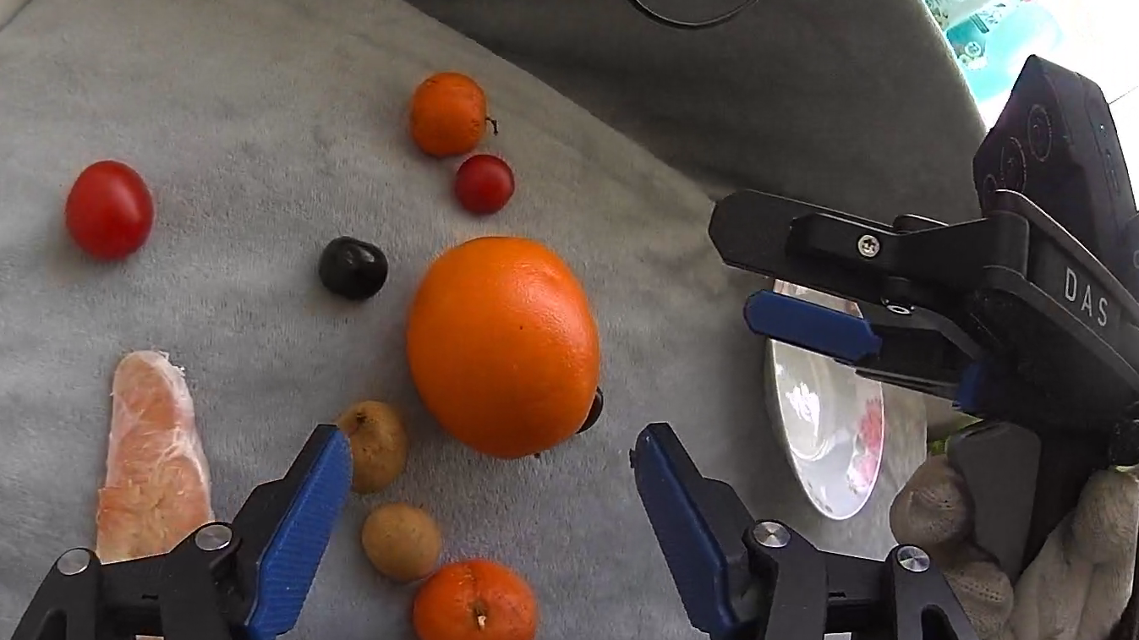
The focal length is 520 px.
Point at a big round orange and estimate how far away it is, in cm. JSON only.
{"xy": [501, 344], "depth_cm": 14.9}
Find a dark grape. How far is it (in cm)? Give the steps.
Position in the image: (354, 267)
Opposite edges: (320, 259), (386, 281)
Apparent size = sqrt((386 - 320)**2 + (281 - 259)**2) = 70 px
Real size ~ 2.4 cm
Depth = focal length * real size / apparent size = 520 * 2.4 / 70 = 17.8 cm
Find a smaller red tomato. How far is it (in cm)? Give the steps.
Position in the image: (483, 182)
Opposite edges: (470, 212), (498, 156)
Apparent size = sqrt((498 - 470)**2 + (212 - 156)**2) = 63 px
Real size ~ 2.6 cm
Depth = focal length * real size / apparent size = 520 * 2.6 / 63 = 21.5 cm
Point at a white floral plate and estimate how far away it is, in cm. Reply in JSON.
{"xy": [818, 462], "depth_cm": 28.1}
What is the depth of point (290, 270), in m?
0.173
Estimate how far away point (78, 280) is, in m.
0.131
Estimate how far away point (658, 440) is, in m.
0.104
